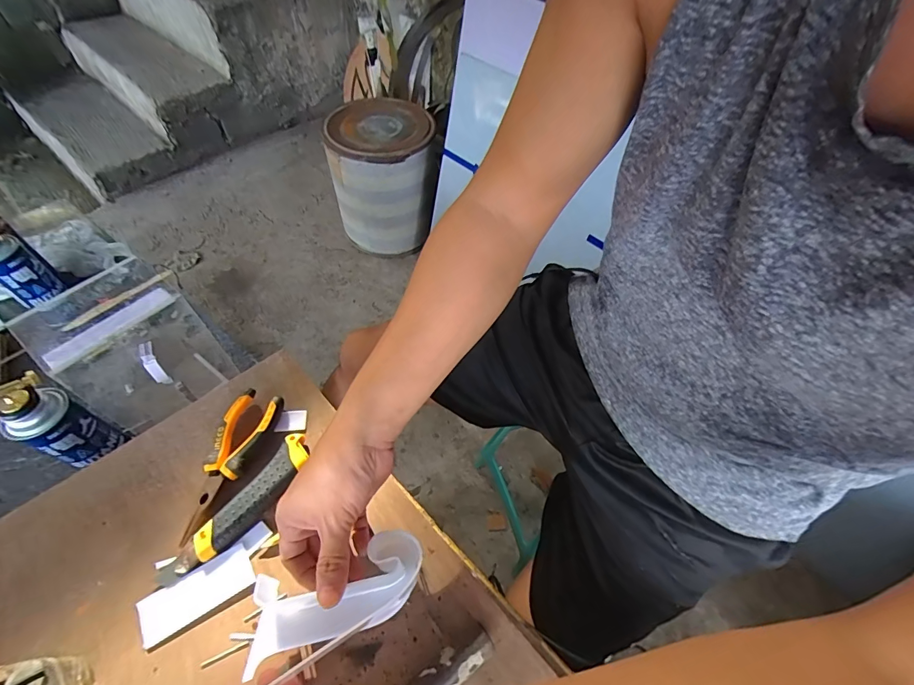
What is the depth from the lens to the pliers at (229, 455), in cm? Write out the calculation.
Opposite edges: (280, 396), (180, 546)
Physical size across the line of sight: about 18.9 cm
Size in the image = sqrt((280 - 180)^2 + (546 - 396)^2) = 180 px
Focal length: about 410 px
Depth = focal length * physical size / size in the image = 410 * 18.9 / 180 = 43.0 cm
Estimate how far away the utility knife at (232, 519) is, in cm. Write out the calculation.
Opposite edges: (305, 439), (162, 587)
Physical size across the line of sight: about 20.4 cm
Size in the image = sqrt((305 - 162)^2 + (587 - 439)^2) = 206 px
Depth = focal length * physical size / size in the image = 410 * 20.4 / 206 = 40.6 cm
